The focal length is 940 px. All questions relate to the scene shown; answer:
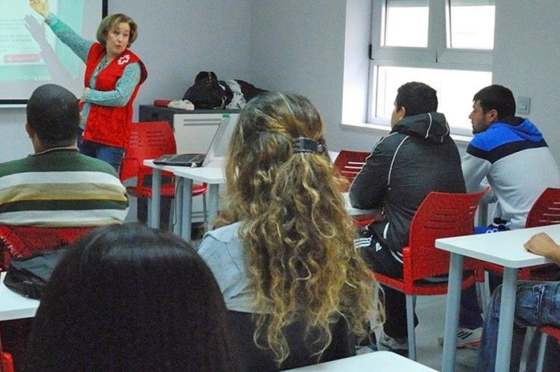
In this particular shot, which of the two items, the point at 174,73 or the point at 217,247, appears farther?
the point at 174,73

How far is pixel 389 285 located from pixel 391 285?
0.03m

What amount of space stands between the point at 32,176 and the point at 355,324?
3.80 feet

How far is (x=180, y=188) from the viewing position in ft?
17.9

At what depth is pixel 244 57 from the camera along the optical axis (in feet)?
25.5

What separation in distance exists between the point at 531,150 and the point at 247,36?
150 inches

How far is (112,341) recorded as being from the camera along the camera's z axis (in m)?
0.81

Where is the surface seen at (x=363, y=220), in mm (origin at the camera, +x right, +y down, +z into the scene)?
(378, 157, 4298)

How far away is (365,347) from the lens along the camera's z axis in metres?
4.36

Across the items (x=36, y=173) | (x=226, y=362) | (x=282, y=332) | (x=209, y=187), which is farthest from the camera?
(x=209, y=187)

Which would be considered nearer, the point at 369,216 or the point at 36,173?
the point at 36,173

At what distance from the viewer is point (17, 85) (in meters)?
6.64

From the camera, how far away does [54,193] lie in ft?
9.11

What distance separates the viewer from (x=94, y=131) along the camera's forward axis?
5758 mm

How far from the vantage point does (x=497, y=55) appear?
18.8ft

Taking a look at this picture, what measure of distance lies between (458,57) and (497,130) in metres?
1.95

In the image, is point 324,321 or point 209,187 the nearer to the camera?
point 324,321

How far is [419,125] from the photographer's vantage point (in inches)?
159

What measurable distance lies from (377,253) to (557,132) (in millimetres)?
1796

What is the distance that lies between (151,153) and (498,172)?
260cm

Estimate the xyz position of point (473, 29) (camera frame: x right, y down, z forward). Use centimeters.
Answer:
(125, -101, 620)

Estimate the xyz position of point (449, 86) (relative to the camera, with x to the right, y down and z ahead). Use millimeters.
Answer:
(1143, -672, 6448)

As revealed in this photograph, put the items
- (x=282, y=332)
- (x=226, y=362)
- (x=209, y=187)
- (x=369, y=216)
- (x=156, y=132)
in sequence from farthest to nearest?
(x=156, y=132)
(x=209, y=187)
(x=369, y=216)
(x=282, y=332)
(x=226, y=362)
